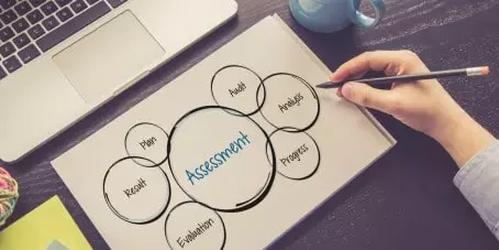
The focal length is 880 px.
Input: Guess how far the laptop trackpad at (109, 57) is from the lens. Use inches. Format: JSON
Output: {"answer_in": 38.6}
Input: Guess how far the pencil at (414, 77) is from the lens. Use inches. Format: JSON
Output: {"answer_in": 37.0}
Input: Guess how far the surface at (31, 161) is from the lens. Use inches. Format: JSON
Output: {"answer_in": 37.2}
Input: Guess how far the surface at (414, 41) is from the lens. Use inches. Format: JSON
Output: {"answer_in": 39.9}
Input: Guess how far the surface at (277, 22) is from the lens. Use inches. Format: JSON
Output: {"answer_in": 39.5}
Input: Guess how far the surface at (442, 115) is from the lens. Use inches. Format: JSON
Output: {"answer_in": 37.5}
